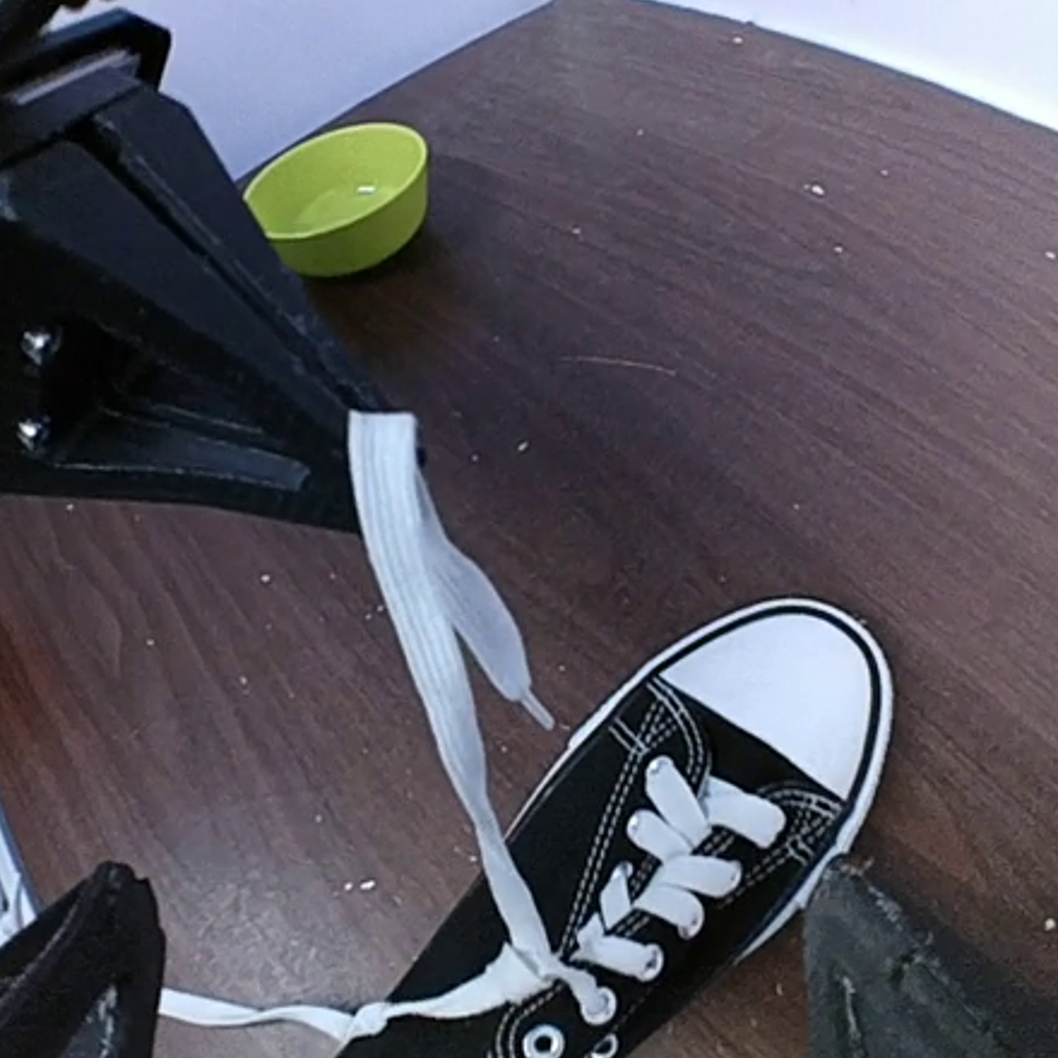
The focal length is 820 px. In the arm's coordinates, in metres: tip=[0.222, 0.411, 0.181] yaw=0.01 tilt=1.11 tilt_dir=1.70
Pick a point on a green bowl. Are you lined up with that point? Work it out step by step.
Green bowl: at (328, 232)
Where the gripper would land if lowered vertically: (583, 973)
Offset right in the picture: about -0.101 m
Offset up in the picture: about 0.343 m
Picture right, in the arm's axes = (cos(yaw), sin(yaw)) = (cos(0.01), sin(0.01)) = (1.000, 0.010)
Picture up, in the arm's axes = (-sin(yaw), cos(yaw)) = (-0.010, 1.000)
Move = offset right * picture right + offset up * picture up = -0.101 * (1.000, 0.010) + 0.343 * (-0.010, 1.000) = (-0.104, 0.342) m
Target = tip + move = (0.222, 0.411) + (-0.104, 0.342) = (0.118, 0.753) m
Distance to move = sqrt((-0.104)^2 + 0.342^2) = 0.357 m
Lined up (within 0.02 m)? 0.357 >= 0.02, so no
